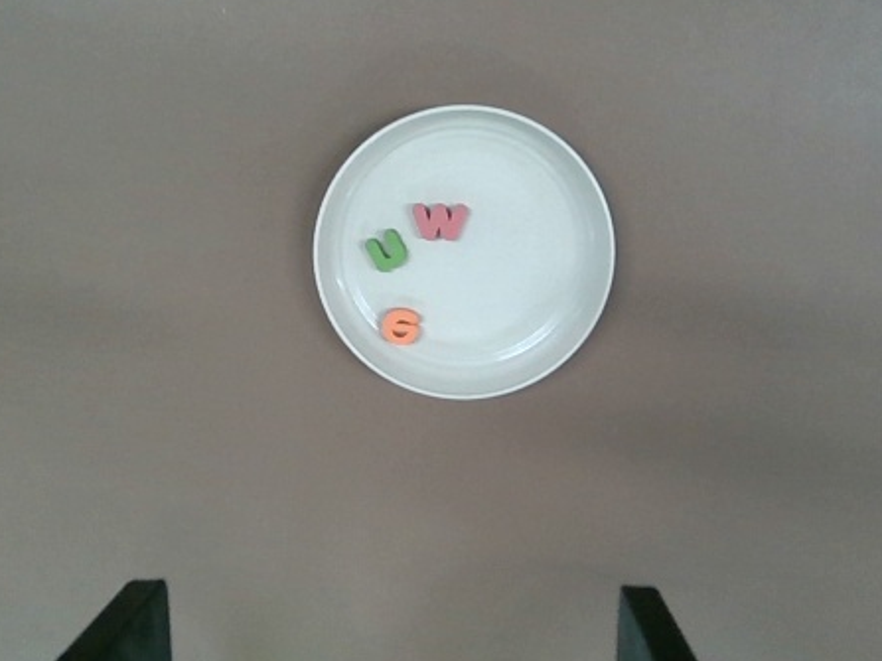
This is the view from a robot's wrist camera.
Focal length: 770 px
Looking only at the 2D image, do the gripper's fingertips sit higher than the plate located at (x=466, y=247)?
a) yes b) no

b

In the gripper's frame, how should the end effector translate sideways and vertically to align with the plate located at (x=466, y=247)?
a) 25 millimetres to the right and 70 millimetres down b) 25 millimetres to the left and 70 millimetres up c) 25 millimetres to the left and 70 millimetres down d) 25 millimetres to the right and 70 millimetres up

d

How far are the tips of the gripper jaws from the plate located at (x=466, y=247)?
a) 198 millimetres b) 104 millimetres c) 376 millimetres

c

